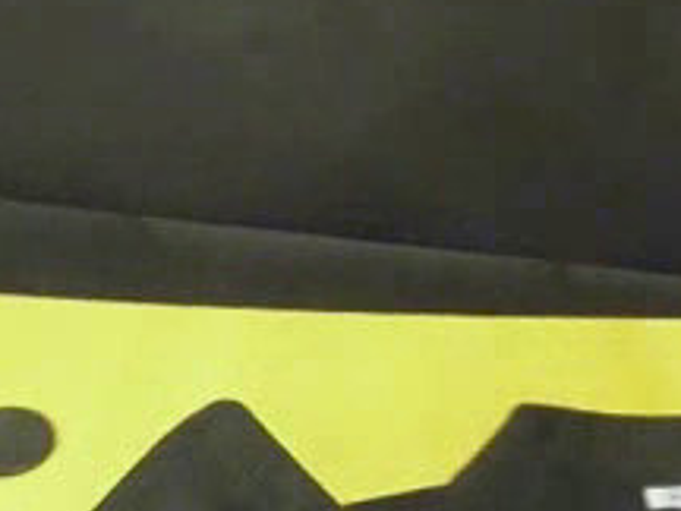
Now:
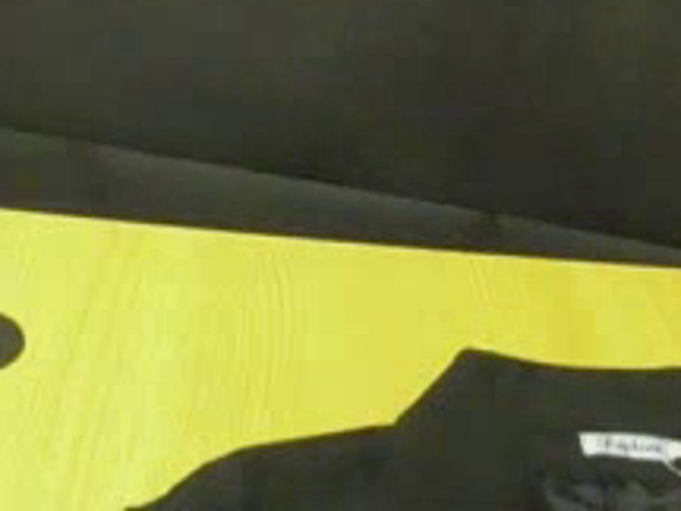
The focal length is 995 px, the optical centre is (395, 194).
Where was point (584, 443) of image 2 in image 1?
[650, 497]
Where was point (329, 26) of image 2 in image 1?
[375, 78]
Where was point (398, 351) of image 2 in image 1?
[457, 418]
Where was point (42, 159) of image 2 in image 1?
[92, 232]
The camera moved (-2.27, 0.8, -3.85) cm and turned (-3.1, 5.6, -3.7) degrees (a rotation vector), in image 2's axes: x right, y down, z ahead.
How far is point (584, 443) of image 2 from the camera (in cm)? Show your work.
In image 1: (650, 497)
Lens distortion: too large to triangulate
Depth by eye ≈ 42.9 cm
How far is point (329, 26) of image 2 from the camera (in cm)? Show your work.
In image 1: (375, 78)
Lens distortion: too large to triangulate
Depth by eye ≈ 66.3 cm
